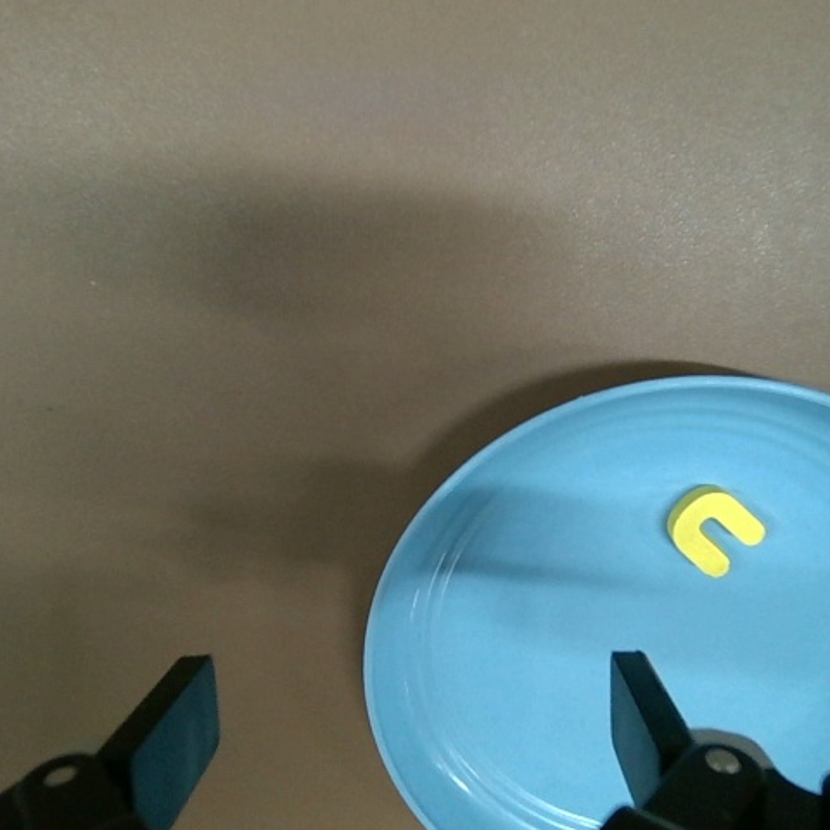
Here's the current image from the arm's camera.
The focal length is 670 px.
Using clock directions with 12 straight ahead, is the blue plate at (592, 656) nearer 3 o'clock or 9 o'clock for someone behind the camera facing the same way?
3 o'clock
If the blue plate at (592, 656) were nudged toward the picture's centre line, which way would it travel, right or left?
left
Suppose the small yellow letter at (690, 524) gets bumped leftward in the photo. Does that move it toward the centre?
yes
